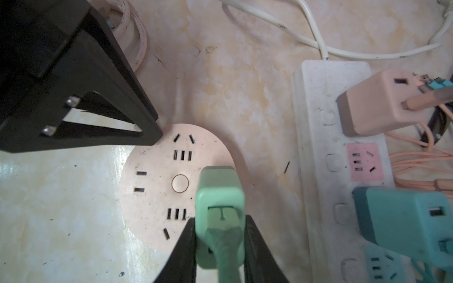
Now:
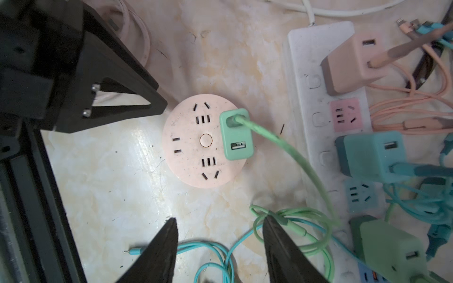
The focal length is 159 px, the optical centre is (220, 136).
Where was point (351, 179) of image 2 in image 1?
[373, 246]
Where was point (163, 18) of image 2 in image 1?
[168, 26]
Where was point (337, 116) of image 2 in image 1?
[355, 162]
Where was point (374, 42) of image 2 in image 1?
[406, 81]
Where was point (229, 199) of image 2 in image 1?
hidden
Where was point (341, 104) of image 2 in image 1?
[358, 148]
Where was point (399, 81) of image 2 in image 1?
[413, 133]
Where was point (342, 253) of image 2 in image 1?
out of view
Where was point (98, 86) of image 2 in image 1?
moved
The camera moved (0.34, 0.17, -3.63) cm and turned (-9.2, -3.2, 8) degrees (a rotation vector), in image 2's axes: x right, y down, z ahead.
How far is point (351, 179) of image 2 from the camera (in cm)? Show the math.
In image 1: (373, 246)
Lens distortion: small, but non-square pixels can throw off triangulation
Depth by eye ≈ 17.8 cm
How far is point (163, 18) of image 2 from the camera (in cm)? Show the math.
In image 1: (168, 26)
Lens distortion: small, but non-square pixels can throw off triangulation
Depth by eye ≈ 21.4 cm
